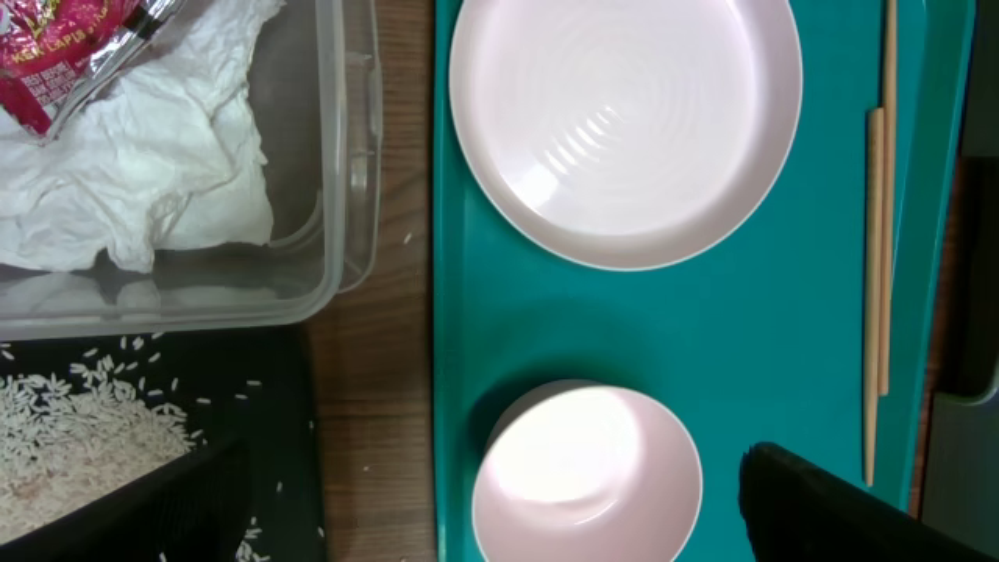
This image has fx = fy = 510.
(1) I'm aiming for the teal tray at column 723, row 333: left or right from here? Use a full sentence.
Solution: Compared with the jaws, the teal tray at column 723, row 333 is off to the right.
(2) How far should the end effector advance along its axis to be level with the teal tray at column 723, row 333? Roughly is fine. Use a full sentence.
Solution: The gripper's remaining advance to be level with the teal tray at column 723, row 333 is 190 mm.
